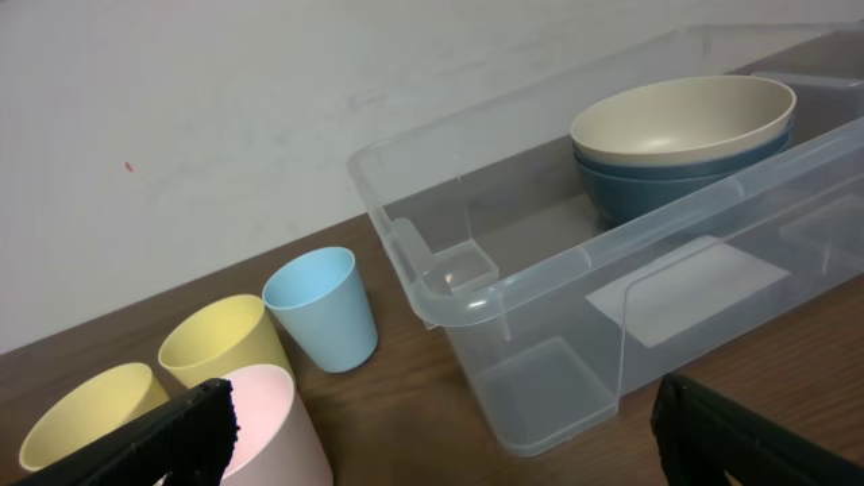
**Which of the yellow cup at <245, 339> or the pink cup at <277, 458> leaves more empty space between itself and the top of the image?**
the pink cup

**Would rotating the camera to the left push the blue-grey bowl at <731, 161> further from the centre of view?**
yes

